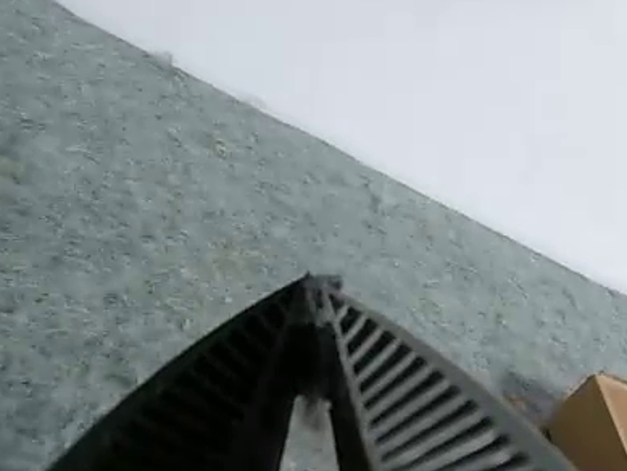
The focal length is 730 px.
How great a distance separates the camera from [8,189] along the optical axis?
0.305 m

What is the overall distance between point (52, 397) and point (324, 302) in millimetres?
155

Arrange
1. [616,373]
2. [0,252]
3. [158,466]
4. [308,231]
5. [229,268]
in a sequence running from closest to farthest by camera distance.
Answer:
[158,466], [0,252], [229,268], [308,231], [616,373]

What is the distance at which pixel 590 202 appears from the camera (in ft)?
1.684

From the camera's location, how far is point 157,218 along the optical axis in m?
0.340

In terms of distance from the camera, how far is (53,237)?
0.298m

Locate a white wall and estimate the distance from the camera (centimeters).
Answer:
[463, 4], 43.0 centimeters

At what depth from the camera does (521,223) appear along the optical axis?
0.525 m

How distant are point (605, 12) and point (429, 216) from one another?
16.7 centimetres

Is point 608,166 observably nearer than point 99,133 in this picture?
No

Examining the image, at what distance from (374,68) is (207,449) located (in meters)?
0.388

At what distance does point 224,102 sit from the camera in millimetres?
454

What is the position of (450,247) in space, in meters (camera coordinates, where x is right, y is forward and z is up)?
(0.089, 0.469, -0.008)

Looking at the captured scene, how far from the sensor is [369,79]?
1.509ft

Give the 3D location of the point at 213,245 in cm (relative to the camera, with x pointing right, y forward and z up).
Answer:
(-4.7, 34.6, -0.5)

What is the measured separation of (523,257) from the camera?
1.693ft

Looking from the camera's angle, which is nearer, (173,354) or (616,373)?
(173,354)

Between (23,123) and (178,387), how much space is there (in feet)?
0.890
